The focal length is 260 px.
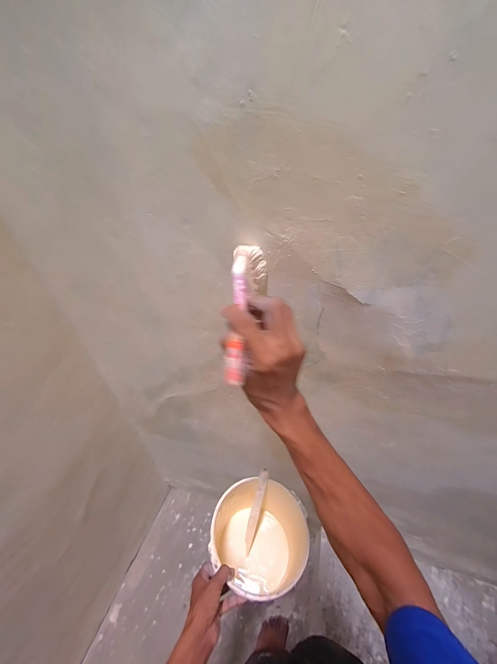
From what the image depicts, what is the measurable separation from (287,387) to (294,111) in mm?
277

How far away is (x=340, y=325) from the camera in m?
0.39

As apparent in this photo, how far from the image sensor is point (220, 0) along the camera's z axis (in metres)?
0.22

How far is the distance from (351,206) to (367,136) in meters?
0.06

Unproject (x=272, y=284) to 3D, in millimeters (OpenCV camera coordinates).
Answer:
(36, -70, 378)

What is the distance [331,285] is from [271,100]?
20.9 centimetres

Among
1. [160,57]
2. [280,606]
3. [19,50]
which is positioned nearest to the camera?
[160,57]

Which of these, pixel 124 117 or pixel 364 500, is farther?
pixel 124 117

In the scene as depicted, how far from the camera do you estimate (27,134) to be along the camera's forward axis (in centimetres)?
35.5

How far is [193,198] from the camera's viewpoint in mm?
333

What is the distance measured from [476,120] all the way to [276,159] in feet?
0.57

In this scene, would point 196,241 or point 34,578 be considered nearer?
point 196,241

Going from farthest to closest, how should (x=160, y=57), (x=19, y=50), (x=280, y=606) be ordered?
(x=280, y=606) > (x=19, y=50) > (x=160, y=57)

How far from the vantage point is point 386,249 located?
29.8 centimetres

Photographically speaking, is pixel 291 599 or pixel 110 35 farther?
pixel 291 599

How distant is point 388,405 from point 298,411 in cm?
29.6

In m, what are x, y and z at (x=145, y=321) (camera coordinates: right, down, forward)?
(-0.219, -0.023, 0.546)

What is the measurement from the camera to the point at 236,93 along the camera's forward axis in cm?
24.8

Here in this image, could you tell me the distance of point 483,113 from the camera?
0.21 meters

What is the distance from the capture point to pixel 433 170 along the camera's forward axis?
0.24 meters

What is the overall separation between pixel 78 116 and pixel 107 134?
4.0 centimetres

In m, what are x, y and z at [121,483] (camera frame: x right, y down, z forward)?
(-0.481, 0.574, 0.970)

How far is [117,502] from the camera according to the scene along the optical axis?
970mm
